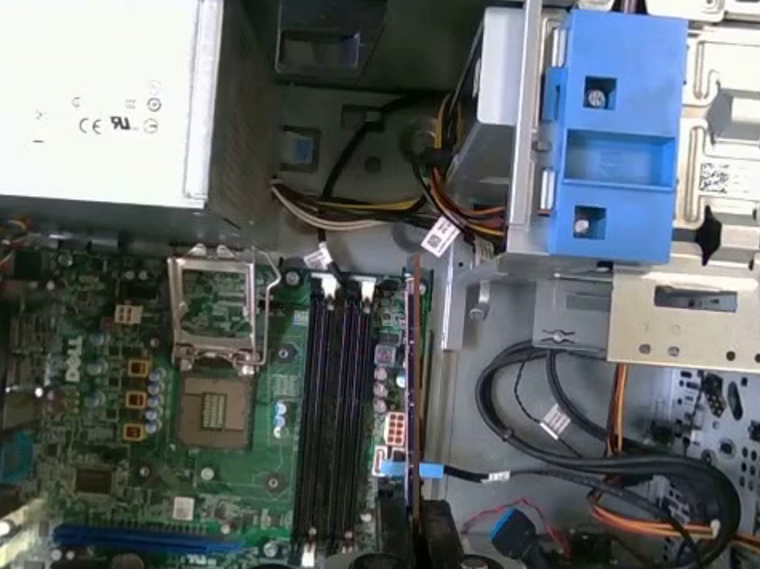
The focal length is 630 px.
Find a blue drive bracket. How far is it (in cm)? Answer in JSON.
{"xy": [612, 99], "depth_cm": 21.1}
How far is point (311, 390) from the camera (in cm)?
35.9
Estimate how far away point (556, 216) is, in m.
0.209
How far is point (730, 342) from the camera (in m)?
0.217
